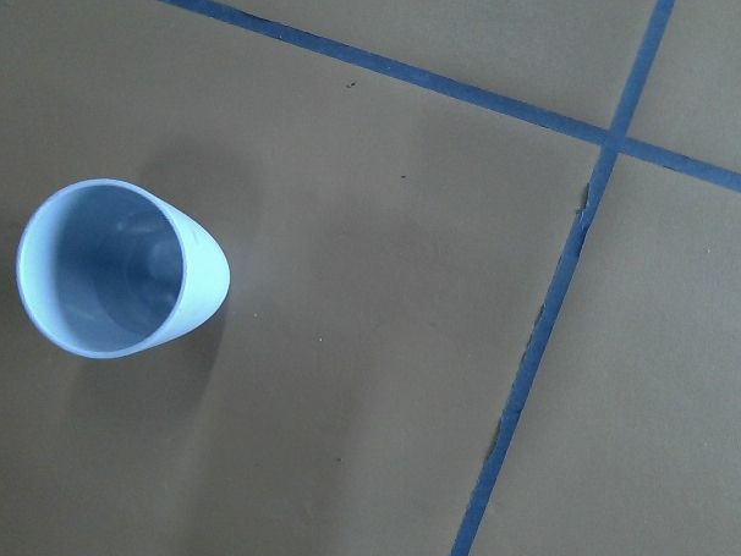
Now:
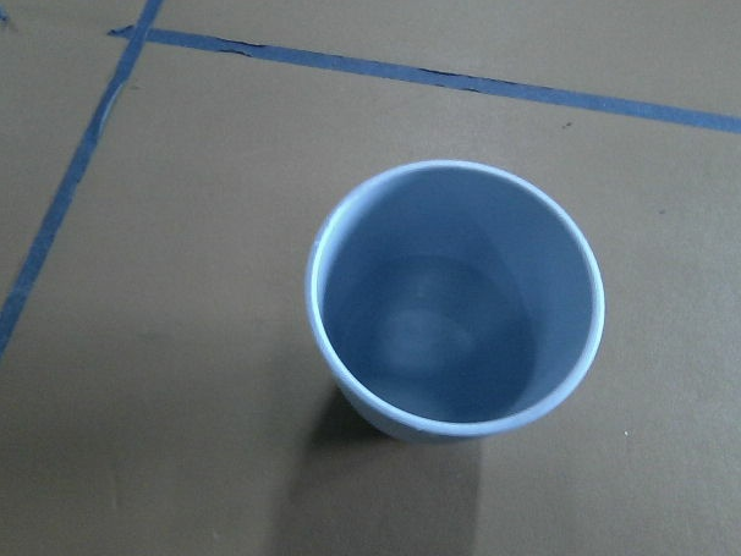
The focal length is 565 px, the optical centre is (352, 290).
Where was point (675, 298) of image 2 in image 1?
[388, 249]
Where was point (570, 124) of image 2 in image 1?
[354, 84]
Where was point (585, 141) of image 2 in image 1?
[361, 102]
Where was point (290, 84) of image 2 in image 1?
[130, 15]
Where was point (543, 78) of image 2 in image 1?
[344, 34]
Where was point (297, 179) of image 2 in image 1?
[126, 109]
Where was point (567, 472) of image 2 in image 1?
[274, 358]
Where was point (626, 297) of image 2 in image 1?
[352, 243]
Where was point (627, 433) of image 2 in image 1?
[322, 339]
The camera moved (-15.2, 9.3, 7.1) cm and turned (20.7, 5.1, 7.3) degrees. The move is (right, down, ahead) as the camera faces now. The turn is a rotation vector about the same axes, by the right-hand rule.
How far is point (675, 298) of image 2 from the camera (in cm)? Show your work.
In image 1: (388, 249)
Lens distortion: small
Corrected for the turn = (388, 249) rotated by (-20.7, -5.1, -7.3) degrees = (345, 456)
Disparity in x = 345 - 675 = -330 px
Pixels from centre = 345 - 352 = -7 px
Depth = (focal length * move right - pixels from centre * move ahead) / disparity = (565 * (-15.2) - (-7) * 7.1) / (-330) = (-8588 - (-49.7)) / (-330) = -8538.3 / (-330) = 25.9 cm
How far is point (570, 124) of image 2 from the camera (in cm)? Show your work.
In image 1: (354, 84)
Lens distortion: small
Corrected for the turn = (354, 84) rotated by (-20.7, -5.1, -7.3) degrees = (292, 300)
Disparity in x = 292 - 570 = -278 px
Pixels from centre = 292 - 352 = -60 px
Depth = (focal length * move right - pixels from centre * move ahead) / disparity = (565 * (-15.2) - (-60) * 7.1) / (-278) = (-8588 - (-426)) / (-278) = -8162 / (-278) = 29.4 cm
